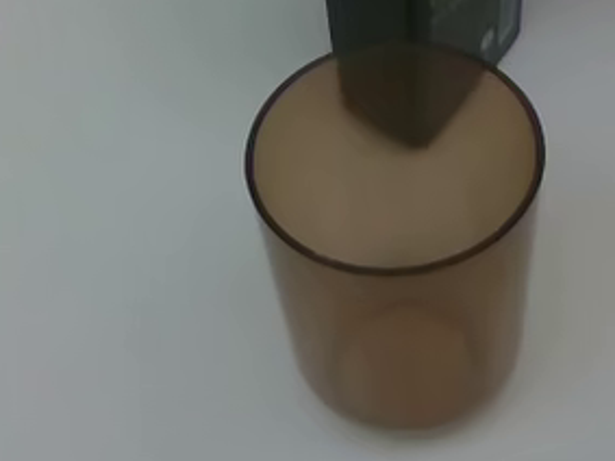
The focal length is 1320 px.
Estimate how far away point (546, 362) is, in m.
0.39
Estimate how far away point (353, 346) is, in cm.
34.0
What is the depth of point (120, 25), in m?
0.49
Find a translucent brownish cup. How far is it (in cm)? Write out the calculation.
Position in the image: (396, 194)
Endpoints: (359, 420), (410, 47)
Span in pixels = sqrt((410 - 359)**2 + (420 - 47)**2) = 376 px
Actual span ~ 10.4 cm
Distance from the camera = focal length * actual span / span in pixels = 1320 * 10.4 / 376 = 36.5 cm
